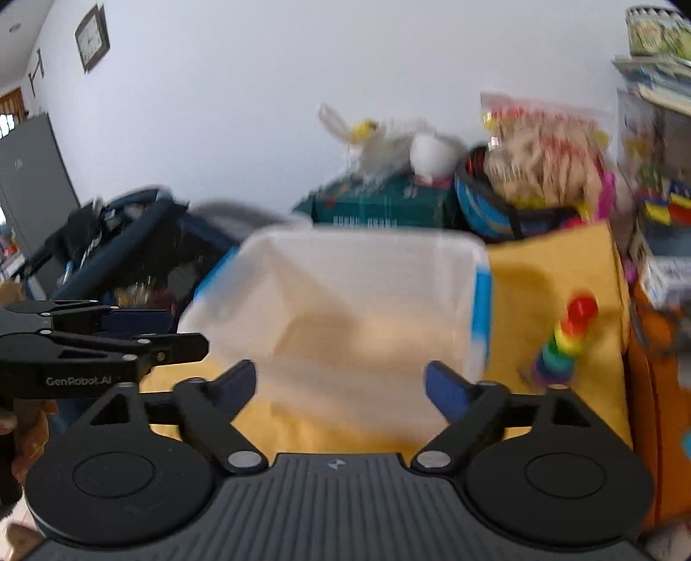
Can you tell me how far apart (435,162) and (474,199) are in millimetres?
90

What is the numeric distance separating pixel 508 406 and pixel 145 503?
0.087m

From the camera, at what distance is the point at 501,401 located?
7.6 cm

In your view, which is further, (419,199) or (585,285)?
(419,199)

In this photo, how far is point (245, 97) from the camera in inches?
23.71

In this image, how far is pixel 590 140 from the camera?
12.63 inches

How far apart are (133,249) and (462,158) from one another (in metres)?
0.582

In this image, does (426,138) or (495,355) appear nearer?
(495,355)

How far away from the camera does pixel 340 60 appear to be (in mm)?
481

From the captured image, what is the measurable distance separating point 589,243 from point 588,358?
0.451 feet

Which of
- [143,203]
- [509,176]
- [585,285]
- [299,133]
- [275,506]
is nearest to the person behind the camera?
[275,506]

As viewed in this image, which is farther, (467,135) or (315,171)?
(315,171)

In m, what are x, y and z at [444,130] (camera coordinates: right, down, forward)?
(0.175, -0.285, 0.497)

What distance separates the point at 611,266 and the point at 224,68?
2.626 feet

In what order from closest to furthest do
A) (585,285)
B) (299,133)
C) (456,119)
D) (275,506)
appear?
1. (275,506)
2. (585,285)
3. (456,119)
4. (299,133)

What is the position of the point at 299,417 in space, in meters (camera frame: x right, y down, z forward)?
(-0.043, 0.121, 0.294)

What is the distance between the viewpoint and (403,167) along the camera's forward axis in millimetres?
492

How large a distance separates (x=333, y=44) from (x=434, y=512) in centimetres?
64.0

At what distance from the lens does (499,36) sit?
33.1cm

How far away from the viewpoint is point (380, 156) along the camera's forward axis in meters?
0.476

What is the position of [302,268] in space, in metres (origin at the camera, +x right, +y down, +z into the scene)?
(-0.045, -0.026, 0.346)

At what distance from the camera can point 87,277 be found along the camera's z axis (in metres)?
0.390

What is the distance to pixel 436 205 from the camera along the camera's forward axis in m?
0.426
